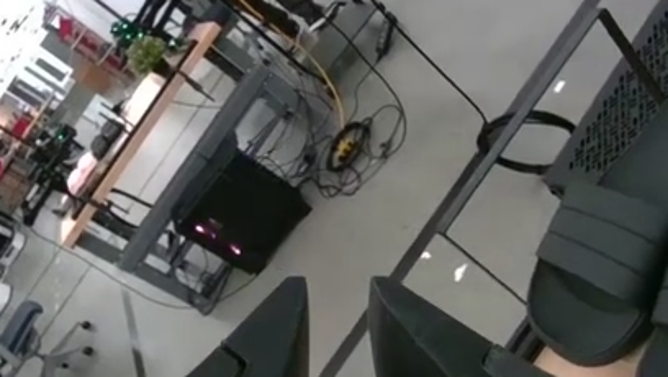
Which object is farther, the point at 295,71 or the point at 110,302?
the point at 110,302

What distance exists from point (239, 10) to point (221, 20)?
0.416ft

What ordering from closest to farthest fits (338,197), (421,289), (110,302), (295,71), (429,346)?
(429,346) < (421,289) < (338,197) < (295,71) < (110,302)

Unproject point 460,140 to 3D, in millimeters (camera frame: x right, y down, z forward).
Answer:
(490, -188, 2138)

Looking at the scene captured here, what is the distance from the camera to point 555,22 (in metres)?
2.135

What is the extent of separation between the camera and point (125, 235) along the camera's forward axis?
8.837ft

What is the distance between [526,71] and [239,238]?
1455 millimetres

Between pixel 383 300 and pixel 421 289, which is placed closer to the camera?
pixel 383 300

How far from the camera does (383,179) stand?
2346mm

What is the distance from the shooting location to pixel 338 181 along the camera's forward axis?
259.7 cm

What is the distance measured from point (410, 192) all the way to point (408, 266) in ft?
1.175

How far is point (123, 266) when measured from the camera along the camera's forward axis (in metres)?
2.579

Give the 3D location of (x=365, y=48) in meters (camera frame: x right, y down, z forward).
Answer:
(0.169, -0.776, 2.995)

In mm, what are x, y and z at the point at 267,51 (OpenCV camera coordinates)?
(-367, -745, 2893)

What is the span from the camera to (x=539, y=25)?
2.195 meters

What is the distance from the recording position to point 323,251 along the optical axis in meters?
2.378

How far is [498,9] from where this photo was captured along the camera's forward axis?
2.438 m

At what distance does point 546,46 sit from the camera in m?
2.098

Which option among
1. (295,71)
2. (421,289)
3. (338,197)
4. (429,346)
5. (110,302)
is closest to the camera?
(429,346)

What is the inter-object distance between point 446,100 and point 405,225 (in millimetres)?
617

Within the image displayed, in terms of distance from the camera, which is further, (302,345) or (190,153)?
(190,153)

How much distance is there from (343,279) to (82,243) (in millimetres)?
1312

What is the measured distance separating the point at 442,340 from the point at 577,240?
37.0 cm
